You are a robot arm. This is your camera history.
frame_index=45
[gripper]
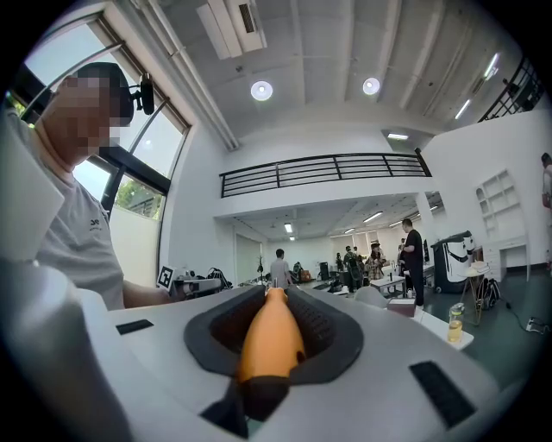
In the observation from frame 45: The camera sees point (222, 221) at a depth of 3.50 m.
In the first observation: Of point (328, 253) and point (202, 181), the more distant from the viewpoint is point (328, 253).
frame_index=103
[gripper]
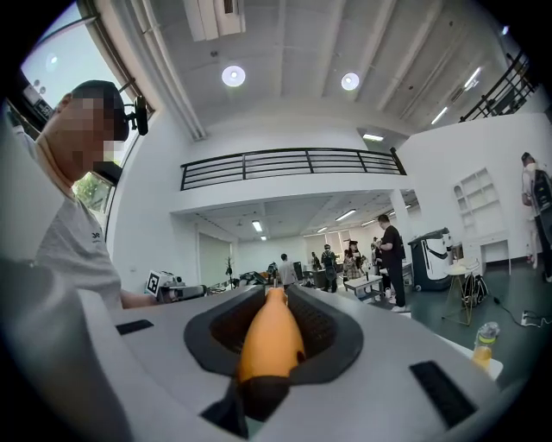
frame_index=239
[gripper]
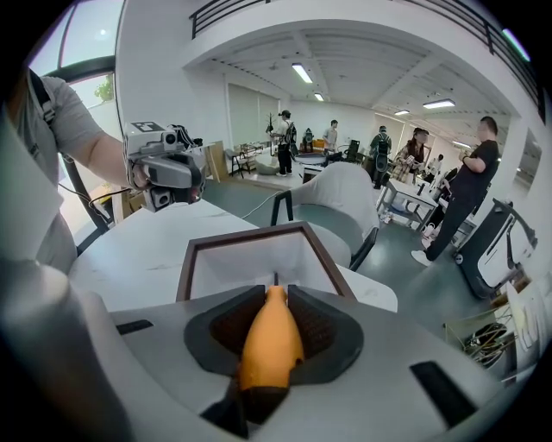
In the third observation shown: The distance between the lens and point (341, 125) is 4.41 m.
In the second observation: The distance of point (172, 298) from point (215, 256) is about 4.91 m.
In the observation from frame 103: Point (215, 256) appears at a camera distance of 4.59 m.
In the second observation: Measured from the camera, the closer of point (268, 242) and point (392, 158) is point (392, 158).
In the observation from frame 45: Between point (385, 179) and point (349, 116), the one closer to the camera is point (385, 179).
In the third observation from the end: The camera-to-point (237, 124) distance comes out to 3.72 m.
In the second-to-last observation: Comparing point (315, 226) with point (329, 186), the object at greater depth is point (315, 226).
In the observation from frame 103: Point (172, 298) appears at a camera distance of 0.27 m.
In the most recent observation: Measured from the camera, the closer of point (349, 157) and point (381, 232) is point (381, 232).
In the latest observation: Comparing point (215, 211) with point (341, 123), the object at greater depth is point (341, 123).
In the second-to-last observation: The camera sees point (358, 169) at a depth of 2.93 m.
